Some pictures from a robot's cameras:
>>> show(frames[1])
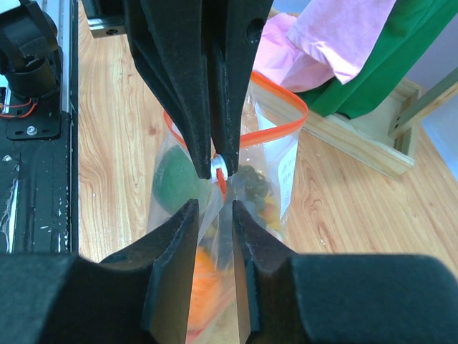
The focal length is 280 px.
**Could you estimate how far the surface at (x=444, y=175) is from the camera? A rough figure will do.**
About 56 cm

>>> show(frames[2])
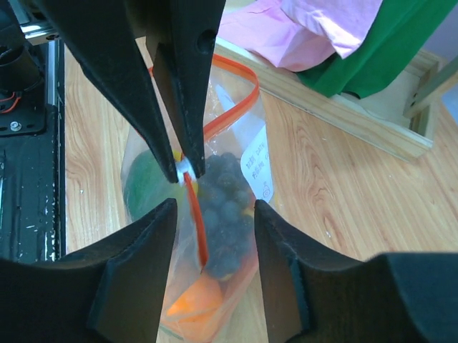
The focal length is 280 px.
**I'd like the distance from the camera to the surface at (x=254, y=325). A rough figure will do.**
About 34 cm

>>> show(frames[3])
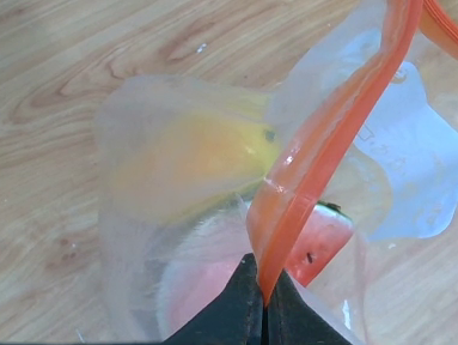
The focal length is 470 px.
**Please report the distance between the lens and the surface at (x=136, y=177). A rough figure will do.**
About 34 cm

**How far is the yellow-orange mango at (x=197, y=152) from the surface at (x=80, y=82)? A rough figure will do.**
About 11 cm

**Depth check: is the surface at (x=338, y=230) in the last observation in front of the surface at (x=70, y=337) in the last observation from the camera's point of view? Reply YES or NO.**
YES

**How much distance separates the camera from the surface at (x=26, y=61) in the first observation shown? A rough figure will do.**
About 36 cm

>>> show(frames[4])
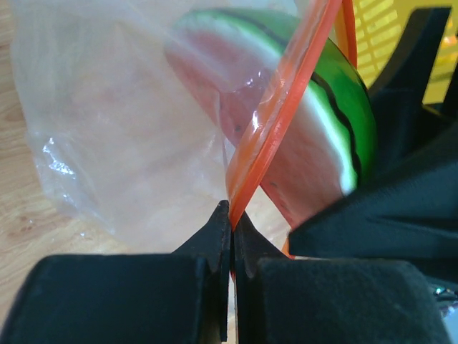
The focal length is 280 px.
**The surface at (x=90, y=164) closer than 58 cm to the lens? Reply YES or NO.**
YES

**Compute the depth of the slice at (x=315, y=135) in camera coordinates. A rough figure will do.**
About 11 cm

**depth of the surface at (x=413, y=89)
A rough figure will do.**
About 15 cm

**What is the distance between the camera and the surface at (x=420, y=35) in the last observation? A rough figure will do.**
About 14 cm

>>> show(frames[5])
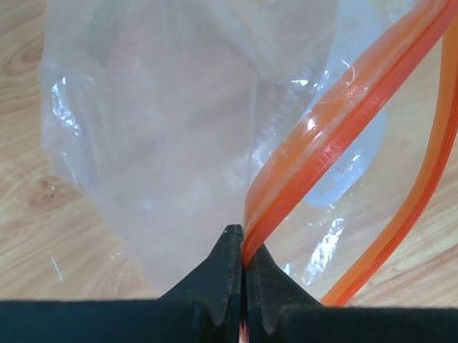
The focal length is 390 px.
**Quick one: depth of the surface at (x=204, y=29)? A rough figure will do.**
About 32 cm

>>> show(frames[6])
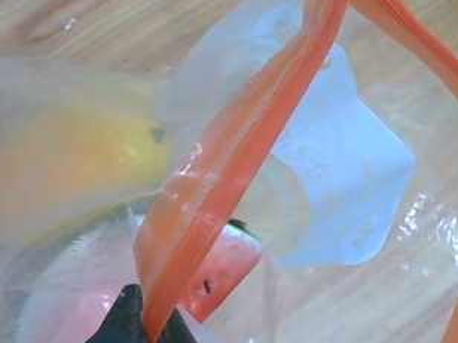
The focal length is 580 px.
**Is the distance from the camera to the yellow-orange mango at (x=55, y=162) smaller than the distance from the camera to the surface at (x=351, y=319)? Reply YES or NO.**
YES

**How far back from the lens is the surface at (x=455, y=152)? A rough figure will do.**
About 43 cm

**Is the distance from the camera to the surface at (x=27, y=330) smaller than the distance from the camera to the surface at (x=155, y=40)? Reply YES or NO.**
YES

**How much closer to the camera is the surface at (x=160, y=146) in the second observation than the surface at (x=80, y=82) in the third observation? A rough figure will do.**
23 cm

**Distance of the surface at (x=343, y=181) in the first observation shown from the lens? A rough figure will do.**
About 50 cm

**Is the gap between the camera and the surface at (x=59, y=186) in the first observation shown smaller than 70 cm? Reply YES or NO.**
YES

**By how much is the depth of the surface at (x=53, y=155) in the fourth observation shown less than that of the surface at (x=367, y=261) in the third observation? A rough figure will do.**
7 cm

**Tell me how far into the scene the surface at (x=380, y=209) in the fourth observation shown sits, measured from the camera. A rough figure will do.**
About 11 cm

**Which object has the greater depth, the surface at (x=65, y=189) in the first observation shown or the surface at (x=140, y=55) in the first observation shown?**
The surface at (x=65, y=189) in the first observation shown

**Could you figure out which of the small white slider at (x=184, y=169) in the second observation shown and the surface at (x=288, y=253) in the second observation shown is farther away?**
The small white slider at (x=184, y=169) in the second observation shown

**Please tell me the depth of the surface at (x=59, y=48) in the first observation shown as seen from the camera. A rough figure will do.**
About 50 cm

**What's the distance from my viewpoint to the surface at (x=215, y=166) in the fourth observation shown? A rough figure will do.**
About 34 cm

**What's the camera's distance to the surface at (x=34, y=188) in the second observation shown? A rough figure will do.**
About 37 cm

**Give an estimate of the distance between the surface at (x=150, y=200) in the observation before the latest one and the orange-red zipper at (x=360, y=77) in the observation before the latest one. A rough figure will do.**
About 25 cm

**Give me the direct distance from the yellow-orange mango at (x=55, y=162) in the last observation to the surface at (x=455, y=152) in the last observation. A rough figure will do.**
About 28 cm

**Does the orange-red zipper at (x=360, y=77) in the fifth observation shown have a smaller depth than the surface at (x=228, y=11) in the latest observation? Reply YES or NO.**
YES

